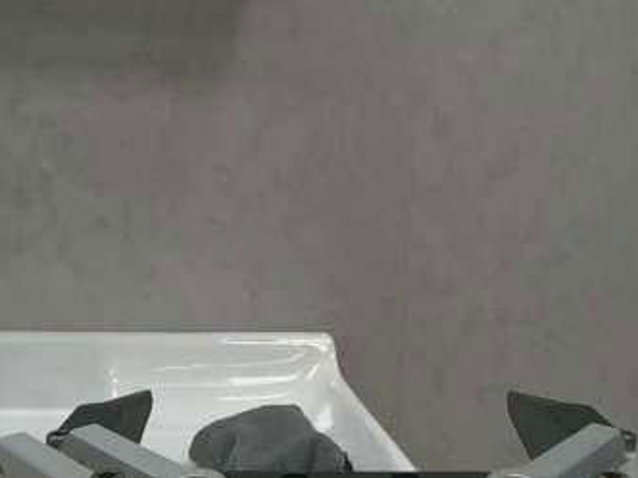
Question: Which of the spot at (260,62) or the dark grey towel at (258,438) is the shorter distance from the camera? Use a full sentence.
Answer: Of the spot at (260,62) and the dark grey towel at (258,438), the camera is closer to the dark grey towel at (258,438).

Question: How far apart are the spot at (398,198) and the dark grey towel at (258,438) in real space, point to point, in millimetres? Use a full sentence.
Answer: The distance separating the spot at (398,198) and the dark grey towel at (258,438) is roughly 318 mm.

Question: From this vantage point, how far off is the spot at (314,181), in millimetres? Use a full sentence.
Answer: Along the camera's viewing axis, the spot at (314,181) is 734 mm out.

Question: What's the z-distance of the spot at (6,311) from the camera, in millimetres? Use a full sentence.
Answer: The camera depth at the spot at (6,311) is 686 mm.

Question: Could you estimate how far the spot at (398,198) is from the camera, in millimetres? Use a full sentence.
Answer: Seen from the camera, the spot at (398,198) lies at a depth of 754 mm.

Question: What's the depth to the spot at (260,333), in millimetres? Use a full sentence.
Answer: The distance from the camera to the spot at (260,333) is 736 mm.

